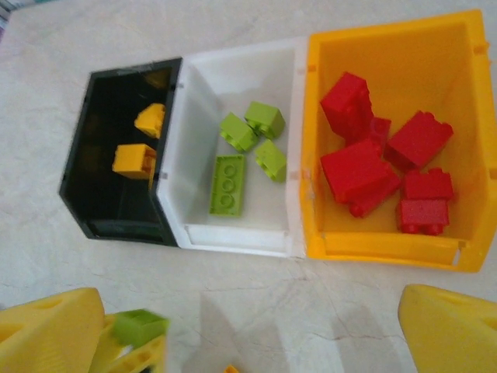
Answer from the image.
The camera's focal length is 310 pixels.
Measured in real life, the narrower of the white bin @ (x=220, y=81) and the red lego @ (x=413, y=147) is the red lego.
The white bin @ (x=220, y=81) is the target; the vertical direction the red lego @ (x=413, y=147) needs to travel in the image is up.
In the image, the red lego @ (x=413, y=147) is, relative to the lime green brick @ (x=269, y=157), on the right.
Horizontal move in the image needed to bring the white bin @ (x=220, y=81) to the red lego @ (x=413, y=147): right.
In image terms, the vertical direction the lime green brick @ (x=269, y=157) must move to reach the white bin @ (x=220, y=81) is up.
